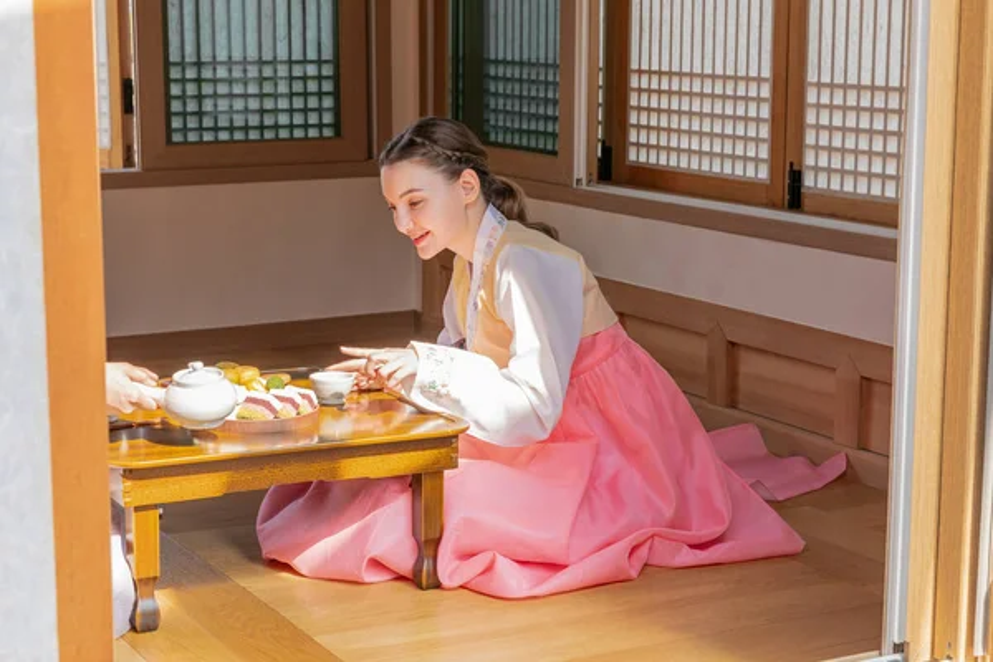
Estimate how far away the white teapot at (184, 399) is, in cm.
435.6
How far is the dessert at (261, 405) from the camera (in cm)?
451.8
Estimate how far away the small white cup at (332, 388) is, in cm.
476.3
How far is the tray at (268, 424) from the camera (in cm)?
448.3
